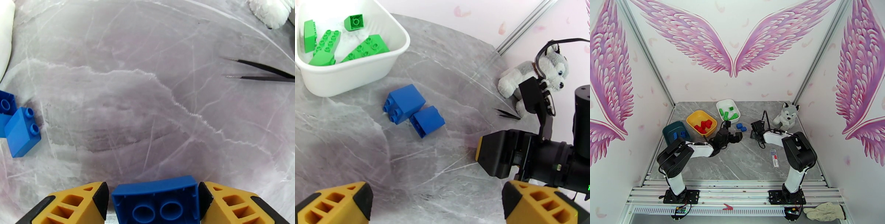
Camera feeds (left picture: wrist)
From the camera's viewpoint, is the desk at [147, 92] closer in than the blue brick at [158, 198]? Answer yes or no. No.
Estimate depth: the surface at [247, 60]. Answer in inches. Roughly 4.1 in.
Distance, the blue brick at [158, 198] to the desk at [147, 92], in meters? Roughly 0.068 m.
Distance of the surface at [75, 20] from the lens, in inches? Roughly 4.7 in.
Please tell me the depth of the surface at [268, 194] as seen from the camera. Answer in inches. Roughly 3.5 in.
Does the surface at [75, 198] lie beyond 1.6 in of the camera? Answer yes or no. Yes.
